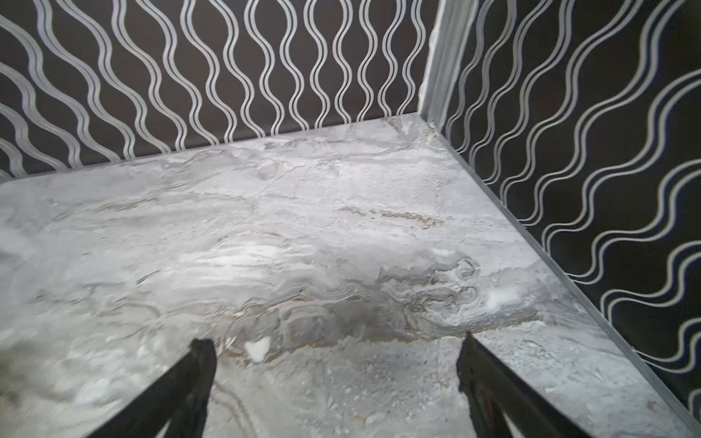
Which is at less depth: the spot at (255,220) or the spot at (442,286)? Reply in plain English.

Between the spot at (255,220) and the spot at (442,286), the one more in the foreground is the spot at (442,286).

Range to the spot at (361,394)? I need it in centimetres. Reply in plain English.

The estimated depth of the spot at (361,394) from the camera is 18.9 cm.

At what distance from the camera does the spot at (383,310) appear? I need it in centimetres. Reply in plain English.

The photo places the spot at (383,310) at a depth of 22.9 cm.

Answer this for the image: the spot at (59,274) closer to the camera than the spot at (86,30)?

Yes.

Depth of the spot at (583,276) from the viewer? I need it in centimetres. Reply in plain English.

Measured from the camera, the spot at (583,276) is 27.6 cm away.

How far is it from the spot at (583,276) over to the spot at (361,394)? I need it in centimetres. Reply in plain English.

The distance separating the spot at (583,276) and the spot at (361,394) is roughly 28.0 cm.

